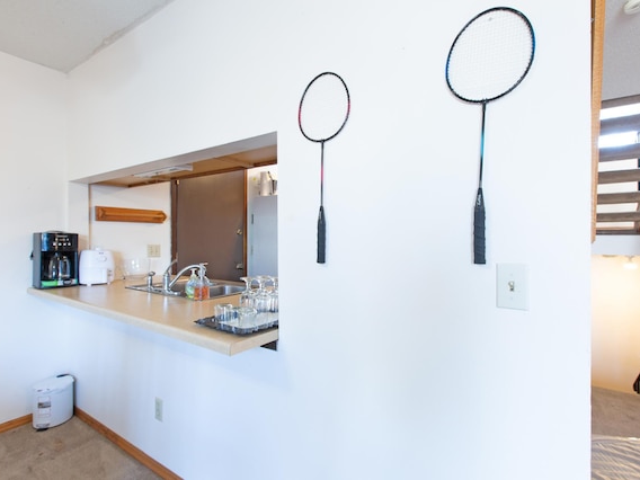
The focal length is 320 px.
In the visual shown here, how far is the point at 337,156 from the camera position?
3.61ft

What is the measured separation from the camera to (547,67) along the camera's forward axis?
740 mm

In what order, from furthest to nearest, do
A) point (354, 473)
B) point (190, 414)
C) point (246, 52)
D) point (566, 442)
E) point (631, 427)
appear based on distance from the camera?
point (631, 427) > point (190, 414) > point (246, 52) > point (354, 473) > point (566, 442)

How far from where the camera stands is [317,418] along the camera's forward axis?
3.78 feet

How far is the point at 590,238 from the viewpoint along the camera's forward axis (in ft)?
2.32

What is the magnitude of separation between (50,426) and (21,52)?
2.55 meters

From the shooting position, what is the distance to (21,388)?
7.71 ft

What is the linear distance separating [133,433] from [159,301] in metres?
0.93

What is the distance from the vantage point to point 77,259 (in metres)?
2.35

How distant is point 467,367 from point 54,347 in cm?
297

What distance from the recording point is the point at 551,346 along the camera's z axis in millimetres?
741

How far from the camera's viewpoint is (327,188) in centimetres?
113

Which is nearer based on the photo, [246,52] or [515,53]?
[515,53]

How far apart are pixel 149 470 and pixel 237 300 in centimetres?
111

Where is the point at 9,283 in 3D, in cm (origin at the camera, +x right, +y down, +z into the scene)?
(-214, 30, 229)

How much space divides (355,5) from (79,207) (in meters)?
2.47

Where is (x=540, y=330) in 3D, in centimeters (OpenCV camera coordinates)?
(54, 22, 76)

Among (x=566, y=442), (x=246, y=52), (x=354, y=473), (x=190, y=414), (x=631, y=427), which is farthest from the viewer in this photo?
(x=631, y=427)

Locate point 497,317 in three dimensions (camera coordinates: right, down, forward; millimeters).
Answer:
(461, 200, 810)

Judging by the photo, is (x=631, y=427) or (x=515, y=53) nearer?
(x=515, y=53)

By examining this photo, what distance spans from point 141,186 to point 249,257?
107cm

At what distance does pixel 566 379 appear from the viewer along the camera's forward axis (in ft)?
2.37

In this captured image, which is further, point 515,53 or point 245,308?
point 245,308
